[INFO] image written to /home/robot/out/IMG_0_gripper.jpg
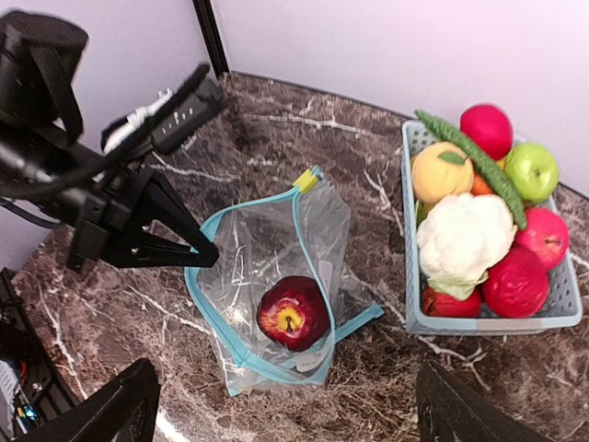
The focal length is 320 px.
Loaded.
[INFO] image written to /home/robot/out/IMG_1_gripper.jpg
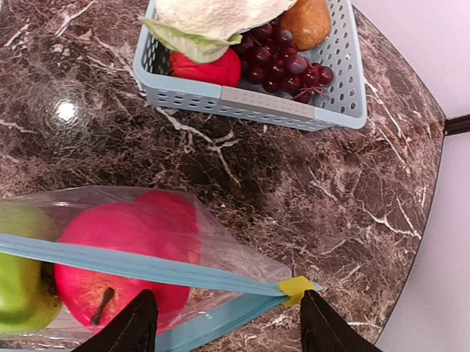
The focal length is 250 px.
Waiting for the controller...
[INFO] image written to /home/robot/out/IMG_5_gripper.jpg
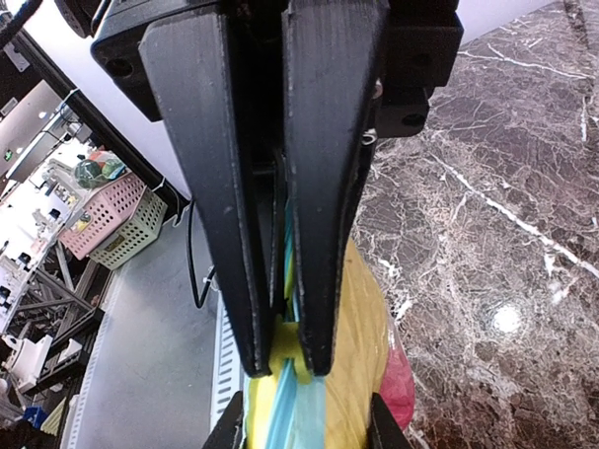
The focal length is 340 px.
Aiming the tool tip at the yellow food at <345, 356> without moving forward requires 0.4 inches to the right and 1.0 inches up.
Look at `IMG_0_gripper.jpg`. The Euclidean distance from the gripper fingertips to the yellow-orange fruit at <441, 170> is 11.7 inches.
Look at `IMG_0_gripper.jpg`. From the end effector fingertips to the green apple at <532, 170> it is 14.5 inches.
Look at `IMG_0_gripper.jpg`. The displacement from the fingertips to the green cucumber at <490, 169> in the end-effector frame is 9.2 inches to the right, 0.3 inches up and 9.5 inches forward.
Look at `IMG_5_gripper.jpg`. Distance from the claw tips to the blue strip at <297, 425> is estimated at 1.3 inches.
